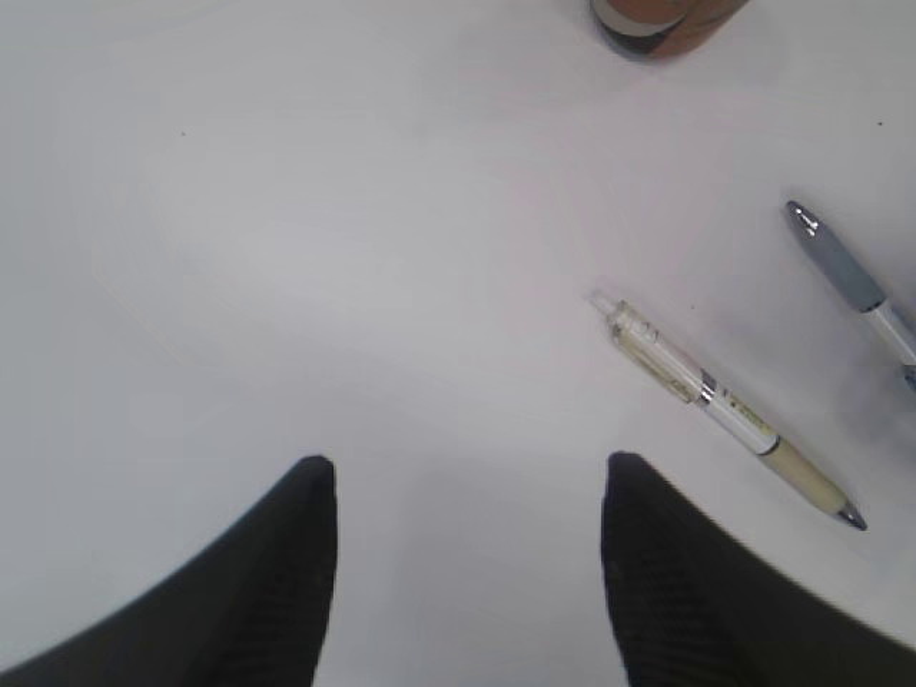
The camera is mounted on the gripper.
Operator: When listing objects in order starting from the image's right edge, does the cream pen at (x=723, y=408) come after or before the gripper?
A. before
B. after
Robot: A
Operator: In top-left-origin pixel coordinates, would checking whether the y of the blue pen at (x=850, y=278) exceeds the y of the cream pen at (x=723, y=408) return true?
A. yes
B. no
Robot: B
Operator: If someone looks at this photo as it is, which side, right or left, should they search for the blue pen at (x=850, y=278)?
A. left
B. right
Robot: B
